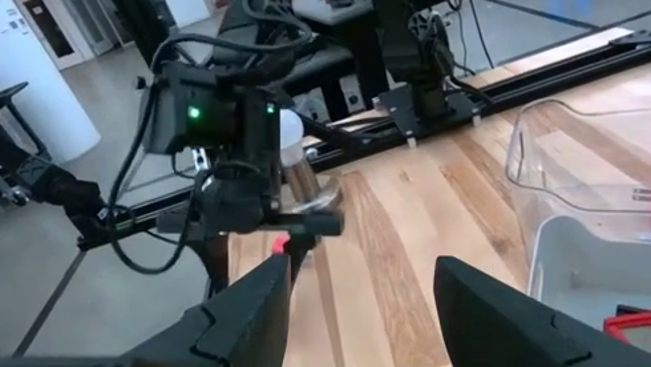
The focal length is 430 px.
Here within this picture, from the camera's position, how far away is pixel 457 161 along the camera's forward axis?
61.8 cm

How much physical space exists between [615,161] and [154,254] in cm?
231.3

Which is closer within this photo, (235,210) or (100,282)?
(235,210)

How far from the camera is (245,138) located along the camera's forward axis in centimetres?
39.5

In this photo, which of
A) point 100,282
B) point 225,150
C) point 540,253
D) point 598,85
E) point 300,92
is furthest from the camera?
point 100,282

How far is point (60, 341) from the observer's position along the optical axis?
1986 mm

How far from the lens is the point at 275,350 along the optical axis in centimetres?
8.7

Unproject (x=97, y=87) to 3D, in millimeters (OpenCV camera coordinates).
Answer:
(-2778, -1172, 5224)

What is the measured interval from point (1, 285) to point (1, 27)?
2.212m

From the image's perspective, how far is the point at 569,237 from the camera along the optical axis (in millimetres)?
356

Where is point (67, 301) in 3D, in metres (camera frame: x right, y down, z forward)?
(-1.395, 0.635, 2.270)

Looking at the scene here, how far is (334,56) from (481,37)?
107.05 inches

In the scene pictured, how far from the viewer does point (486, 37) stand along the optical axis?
339.7cm

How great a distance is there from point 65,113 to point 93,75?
6.299 feet

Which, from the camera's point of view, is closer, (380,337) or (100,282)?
(380,337)

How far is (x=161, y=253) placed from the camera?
2351 mm

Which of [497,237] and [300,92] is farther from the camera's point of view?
[300,92]

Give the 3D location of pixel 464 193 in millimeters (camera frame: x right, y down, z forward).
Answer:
(179, 13, 554)

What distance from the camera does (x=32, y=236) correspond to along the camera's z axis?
314.8cm

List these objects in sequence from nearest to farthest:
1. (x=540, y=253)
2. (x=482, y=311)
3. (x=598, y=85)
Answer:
(x=482, y=311)
(x=540, y=253)
(x=598, y=85)

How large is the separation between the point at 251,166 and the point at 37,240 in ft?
11.042

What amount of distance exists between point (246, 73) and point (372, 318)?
0.264 meters

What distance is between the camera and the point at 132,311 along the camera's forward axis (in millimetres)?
2013
